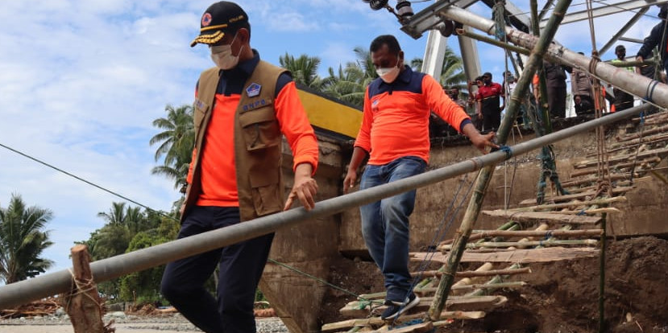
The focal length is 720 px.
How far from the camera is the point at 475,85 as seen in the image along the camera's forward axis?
1030 cm

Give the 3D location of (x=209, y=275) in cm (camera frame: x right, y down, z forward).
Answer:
(-52, 46, 307)

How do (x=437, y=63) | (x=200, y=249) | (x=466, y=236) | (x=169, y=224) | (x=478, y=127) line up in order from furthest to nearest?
(x=169, y=224) > (x=437, y=63) > (x=478, y=127) > (x=466, y=236) > (x=200, y=249)

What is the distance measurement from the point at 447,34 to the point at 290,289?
3.33m

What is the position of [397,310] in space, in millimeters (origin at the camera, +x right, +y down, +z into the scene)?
(351, 793, 3967)

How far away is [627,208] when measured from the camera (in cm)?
709

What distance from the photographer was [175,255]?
6.96ft

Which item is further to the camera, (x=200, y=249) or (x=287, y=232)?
(x=287, y=232)

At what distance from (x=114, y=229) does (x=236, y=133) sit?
35.0m

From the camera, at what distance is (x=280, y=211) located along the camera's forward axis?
298cm

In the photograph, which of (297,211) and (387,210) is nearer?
(297,211)

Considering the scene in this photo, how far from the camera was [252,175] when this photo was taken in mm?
2939

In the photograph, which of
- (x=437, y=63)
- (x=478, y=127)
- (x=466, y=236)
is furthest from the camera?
(x=437, y=63)

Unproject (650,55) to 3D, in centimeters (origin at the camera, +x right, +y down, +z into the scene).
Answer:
(385, -135, 863)

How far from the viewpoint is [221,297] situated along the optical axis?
289 cm

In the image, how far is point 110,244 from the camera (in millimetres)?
35172

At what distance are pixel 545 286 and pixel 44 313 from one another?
20087 millimetres

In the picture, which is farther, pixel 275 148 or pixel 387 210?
pixel 387 210

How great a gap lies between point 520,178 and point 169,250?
634 centimetres

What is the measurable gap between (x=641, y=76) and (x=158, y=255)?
168 inches

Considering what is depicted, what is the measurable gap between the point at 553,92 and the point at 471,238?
4.59 meters

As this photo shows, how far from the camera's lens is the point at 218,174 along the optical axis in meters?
3.04

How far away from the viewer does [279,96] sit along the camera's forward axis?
303cm
